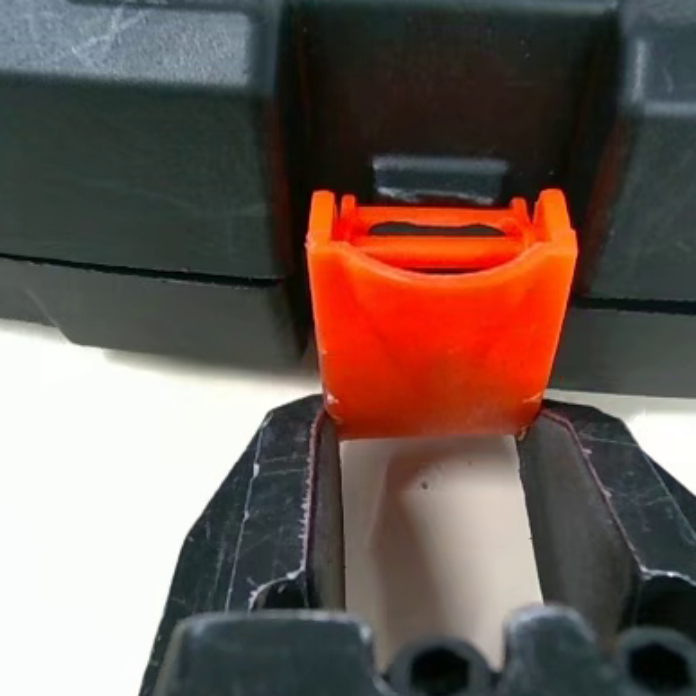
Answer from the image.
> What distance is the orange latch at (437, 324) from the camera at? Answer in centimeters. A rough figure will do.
8 cm
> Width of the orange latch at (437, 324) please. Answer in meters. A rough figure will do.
0.03 m
